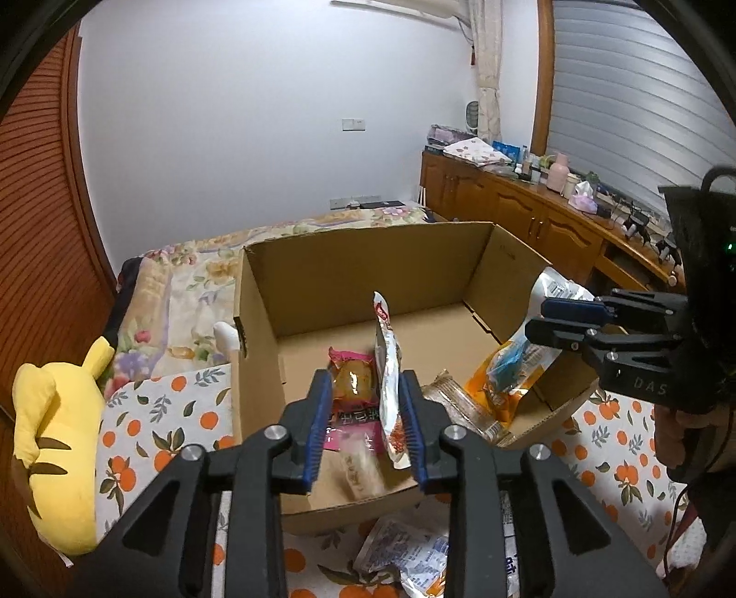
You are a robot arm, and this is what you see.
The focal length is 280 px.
> Which is nearest the camera out of the cardboard box located at (368, 261) and the pink-wrapped cake located at (351, 376)?
The pink-wrapped cake, I think.
> How far into the scene is point (550, 116), counting from the camera?
The depth is 123.3 centimetres.
> Is the bedspread located at (160, 413) nearer to the camera than the white packet located at (363, 474), or the other way round?
It looks like the white packet is nearer.
> How far does the camera sit from the upright white-and-red pouch located at (388, 382)?
The camera is 20.6 centimetres from the upright white-and-red pouch located at (388, 382).
